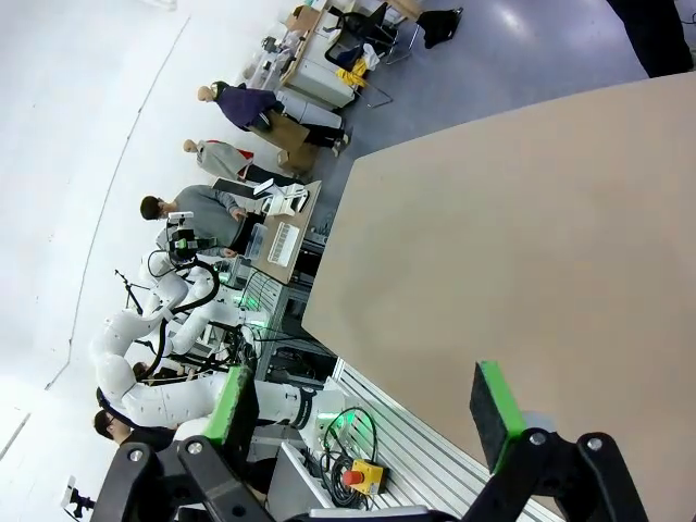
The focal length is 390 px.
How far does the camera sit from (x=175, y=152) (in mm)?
3694

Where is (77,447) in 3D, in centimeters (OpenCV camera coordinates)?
(-256.5, 169.7, 279.6)

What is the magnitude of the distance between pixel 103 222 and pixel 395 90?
3.18m

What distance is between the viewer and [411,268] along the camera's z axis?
82.4 cm

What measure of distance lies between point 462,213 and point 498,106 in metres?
1.71

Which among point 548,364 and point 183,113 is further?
point 183,113

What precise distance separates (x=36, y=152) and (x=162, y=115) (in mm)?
1442

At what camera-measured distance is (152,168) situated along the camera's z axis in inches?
142.16

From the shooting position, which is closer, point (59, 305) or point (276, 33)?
point (59, 305)

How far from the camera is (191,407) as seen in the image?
3.056 feet

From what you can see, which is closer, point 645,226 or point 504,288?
point 645,226

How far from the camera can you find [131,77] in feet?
10.86

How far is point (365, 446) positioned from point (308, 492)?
292 mm

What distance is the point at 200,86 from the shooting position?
12.030ft

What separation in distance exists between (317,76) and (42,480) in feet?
15.20

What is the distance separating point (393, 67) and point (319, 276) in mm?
3220

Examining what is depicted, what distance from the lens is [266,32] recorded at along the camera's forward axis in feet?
12.65

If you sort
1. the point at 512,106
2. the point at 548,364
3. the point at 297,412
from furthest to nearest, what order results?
the point at 512,106, the point at 297,412, the point at 548,364

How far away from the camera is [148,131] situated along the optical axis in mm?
3519

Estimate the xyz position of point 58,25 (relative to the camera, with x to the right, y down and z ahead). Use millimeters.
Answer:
(-3138, -2607, 2773)

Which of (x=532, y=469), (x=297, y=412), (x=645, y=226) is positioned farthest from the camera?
(x=297, y=412)

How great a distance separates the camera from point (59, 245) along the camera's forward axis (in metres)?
3.27

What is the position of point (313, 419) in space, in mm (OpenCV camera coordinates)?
(-104, 442, 1086)
